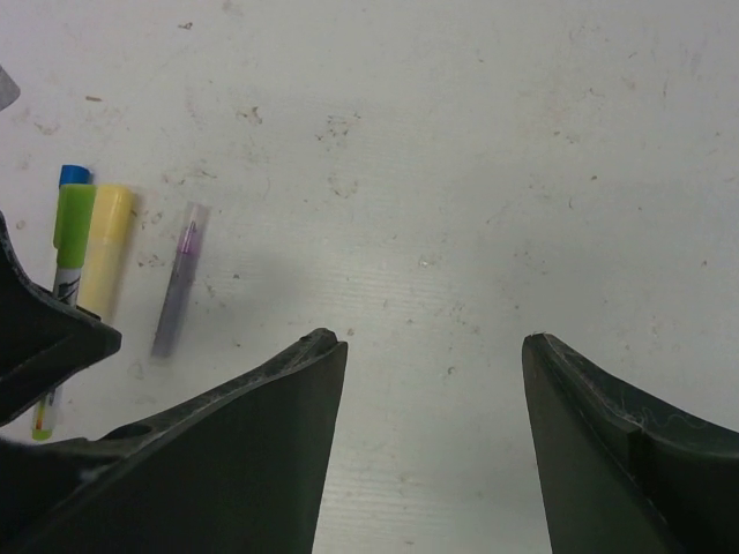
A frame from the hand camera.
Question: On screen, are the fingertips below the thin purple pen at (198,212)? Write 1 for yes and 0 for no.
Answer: 1.

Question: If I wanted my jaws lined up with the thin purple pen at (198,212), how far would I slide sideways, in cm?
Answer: I'd say 17.8 centimeters left.

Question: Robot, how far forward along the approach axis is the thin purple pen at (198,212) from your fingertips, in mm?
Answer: 195 millimeters forward.

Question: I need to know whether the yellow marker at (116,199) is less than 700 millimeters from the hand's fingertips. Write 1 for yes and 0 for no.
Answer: 1

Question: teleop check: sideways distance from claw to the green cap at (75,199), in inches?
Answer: Probably 6.5 inches left.

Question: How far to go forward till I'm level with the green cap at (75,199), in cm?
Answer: Approx. 9.2 centimeters.

